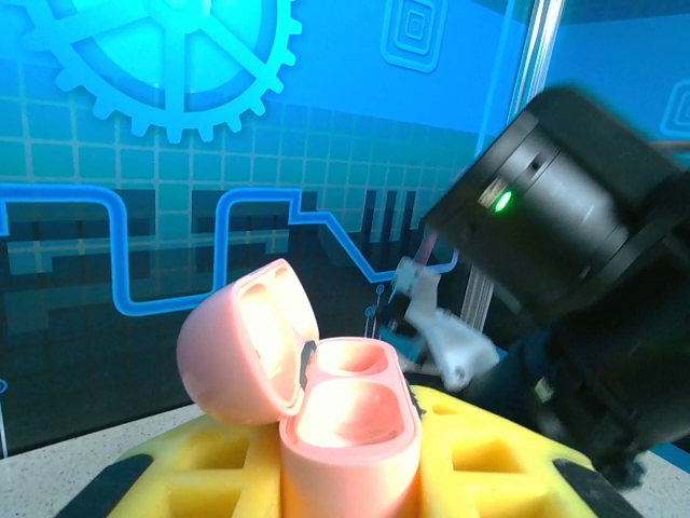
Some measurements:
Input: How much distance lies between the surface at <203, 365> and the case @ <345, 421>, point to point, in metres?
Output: 0.026 m
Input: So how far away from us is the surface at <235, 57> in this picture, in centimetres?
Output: 47.1 cm
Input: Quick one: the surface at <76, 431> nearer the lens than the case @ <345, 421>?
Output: No
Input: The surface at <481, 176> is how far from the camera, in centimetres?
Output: 13.4 cm
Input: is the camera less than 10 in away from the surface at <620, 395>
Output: Yes
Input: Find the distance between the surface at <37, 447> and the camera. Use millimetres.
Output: 470 mm
